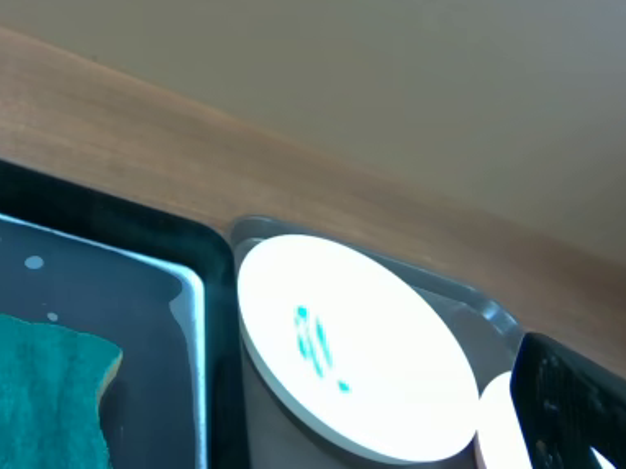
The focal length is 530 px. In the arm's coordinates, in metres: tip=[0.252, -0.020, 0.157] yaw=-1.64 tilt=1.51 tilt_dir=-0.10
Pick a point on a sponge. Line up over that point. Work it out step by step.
Sponge: at (43, 387)
Where the gripper would land: below the image
Error right in the image ≈ -0.029 m
Error up in the image ≈ 0.084 m
Image right, in the arm's axes = (cos(yaw), sin(yaw)) = (cos(-1.64), sin(-1.64)) = (-0.069, -0.998)
Image up, in the arm's axes = (-sin(yaw), cos(yaw)) = (0.998, -0.069)
Move = error right · image right + error up · image up = -0.029 · (-0.069, -0.998) + 0.084 · (0.998, -0.069) = (0.086, 0.023) m
Target = tip + move = (0.252, -0.020) + (0.086, 0.023) = (0.338, 0.003) m
Length of the move = √(0.086² + 0.023²) = 0.089 m
Already lined up (within 0.02 m)? 0.089 ≥ 0.02, so no
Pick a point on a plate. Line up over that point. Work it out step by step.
Plate: at (354, 346)
Where the gripper would land: below the image
Error right in the image ≈ 0.162 m
Error up in the image ≈ 0.201 m
Image right, in the arm's axes = (cos(yaw), sin(yaw)) = (cos(-1.64), sin(-1.64)) = (-0.069, -0.998)
Image up, in the arm's axes = (-sin(yaw), cos(yaw)) = (0.998, -0.069)
Move = error right · image right + error up · image up = 0.162 · (-0.069, -0.998) + 0.201 · (0.998, -0.069) = (0.189, -0.176) m
Target = tip + move = (0.252, -0.020) + (0.189, -0.176) = (0.441, -0.196) m
Length of the move = √(0.189² + (-0.176)²) = 0.258 m
Already lined up (within 0.02 m)? 0.258 ≥ 0.02, so no
